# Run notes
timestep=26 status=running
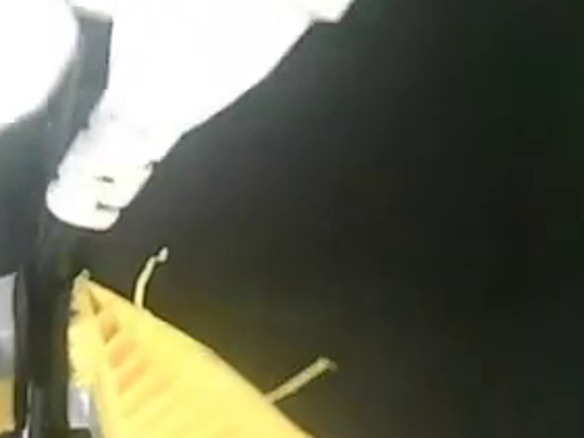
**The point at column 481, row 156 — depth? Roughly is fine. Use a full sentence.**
The point at column 481, row 156 sits 0.11 meters from the camera.

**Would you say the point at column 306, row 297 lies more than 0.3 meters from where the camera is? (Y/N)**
N

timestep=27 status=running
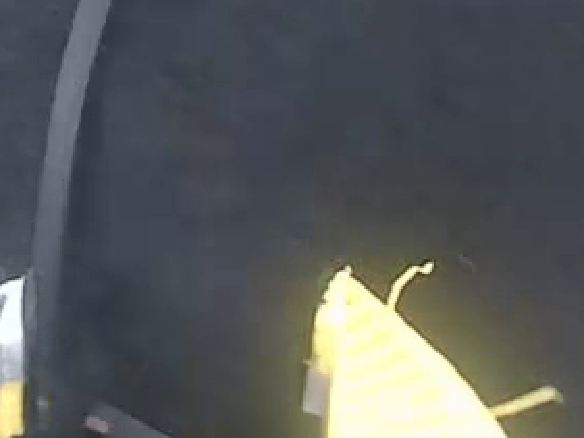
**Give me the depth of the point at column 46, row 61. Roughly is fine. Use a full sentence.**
The depth of the point at column 46, row 61 is 0.14 meters.

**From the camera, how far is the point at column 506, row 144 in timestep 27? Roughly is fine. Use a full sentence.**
The camera's distance to the point at column 506, row 144 in timestep 27 comes out to 0.18 meters.

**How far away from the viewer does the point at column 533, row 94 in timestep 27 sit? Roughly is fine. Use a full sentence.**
The range from the camera to the point at column 533, row 94 in timestep 27 is 0.18 meters.

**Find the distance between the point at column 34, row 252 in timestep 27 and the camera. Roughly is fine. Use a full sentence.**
From where the picture was taken, the point at column 34, row 252 in timestep 27 is about 0.14 meters away.

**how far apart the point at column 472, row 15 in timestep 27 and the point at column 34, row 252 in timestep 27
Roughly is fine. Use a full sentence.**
The point at column 472, row 15 in timestep 27 and the point at column 34, row 252 in timestep 27 are 0.09 meters apart.

